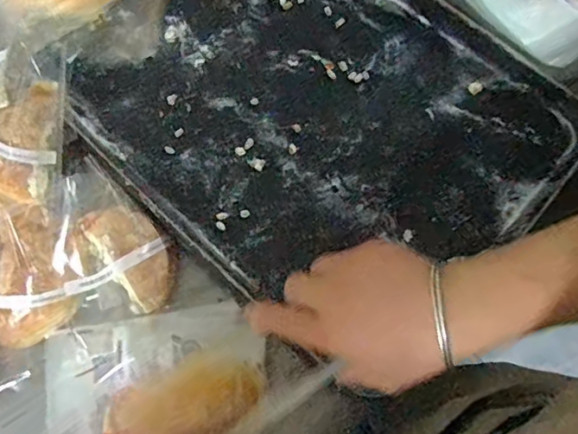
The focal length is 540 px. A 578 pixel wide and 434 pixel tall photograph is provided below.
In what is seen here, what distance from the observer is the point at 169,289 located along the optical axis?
536mm

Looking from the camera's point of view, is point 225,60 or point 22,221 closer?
point 22,221

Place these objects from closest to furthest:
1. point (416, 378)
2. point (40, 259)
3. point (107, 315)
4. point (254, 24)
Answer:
point (416, 378), point (40, 259), point (107, 315), point (254, 24)

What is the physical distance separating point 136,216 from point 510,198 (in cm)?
38.5

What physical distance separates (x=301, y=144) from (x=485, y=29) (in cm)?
24.7

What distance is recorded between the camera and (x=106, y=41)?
610mm

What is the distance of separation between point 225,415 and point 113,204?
24.5cm

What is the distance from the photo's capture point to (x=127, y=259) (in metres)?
0.496

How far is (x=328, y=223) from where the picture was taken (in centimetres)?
55.9

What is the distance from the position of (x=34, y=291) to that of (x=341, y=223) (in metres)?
0.304

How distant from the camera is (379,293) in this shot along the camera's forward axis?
32.5 cm

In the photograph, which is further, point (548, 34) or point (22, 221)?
point (548, 34)

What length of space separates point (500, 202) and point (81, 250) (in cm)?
42.6

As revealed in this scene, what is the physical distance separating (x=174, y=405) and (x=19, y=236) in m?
0.257

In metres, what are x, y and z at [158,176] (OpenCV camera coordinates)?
(-0.139, -0.043, 0.565)

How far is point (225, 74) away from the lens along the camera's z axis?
604mm

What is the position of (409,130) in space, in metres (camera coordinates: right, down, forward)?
(0.132, -0.096, 0.597)

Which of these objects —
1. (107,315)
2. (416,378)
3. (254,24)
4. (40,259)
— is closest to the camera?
(416,378)

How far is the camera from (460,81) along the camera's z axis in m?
0.618

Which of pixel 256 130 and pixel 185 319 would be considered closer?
pixel 185 319

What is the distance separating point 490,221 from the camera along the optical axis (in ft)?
1.870

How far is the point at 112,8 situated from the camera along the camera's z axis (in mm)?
620

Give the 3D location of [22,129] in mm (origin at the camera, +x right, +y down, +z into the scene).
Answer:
(-247, -81, 483)
